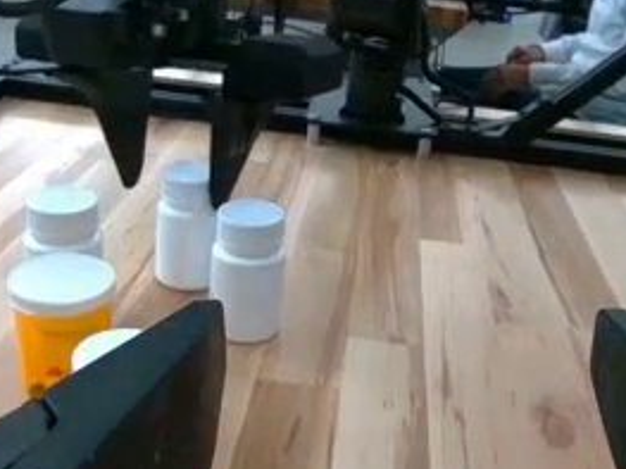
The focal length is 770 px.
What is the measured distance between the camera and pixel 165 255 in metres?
0.471

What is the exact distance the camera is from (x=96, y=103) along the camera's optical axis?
44.8cm

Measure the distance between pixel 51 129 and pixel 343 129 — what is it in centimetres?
26.9

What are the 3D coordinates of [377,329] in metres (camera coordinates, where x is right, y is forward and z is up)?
(0.038, 0.453, -0.056)

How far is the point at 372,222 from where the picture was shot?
1.923 feet

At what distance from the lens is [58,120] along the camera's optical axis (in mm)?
731

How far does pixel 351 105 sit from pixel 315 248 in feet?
0.822

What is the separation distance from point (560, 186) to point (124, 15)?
0.466 m

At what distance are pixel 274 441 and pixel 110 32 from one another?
20.2 cm

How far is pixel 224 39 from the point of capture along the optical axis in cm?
41.3

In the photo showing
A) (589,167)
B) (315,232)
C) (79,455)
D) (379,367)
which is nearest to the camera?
(79,455)

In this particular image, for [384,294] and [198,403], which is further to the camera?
[384,294]

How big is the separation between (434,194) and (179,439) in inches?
22.71

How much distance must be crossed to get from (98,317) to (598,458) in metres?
0.241

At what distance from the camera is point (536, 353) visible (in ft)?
1.455

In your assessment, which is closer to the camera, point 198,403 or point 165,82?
point 198,403

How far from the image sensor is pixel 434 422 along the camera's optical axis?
1.246 feet

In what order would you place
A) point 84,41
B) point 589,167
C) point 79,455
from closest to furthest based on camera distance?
point 79,455, point 84,41, point 589,167

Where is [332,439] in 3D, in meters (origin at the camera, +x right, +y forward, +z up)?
(0.009, 0.363, -0.095)

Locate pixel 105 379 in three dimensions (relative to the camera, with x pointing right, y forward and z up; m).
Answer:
(-0.021, 0.080, -0.015)

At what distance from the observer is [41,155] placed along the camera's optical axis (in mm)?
646

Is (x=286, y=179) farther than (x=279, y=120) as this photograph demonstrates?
No

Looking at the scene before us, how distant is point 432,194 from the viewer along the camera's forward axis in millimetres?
648
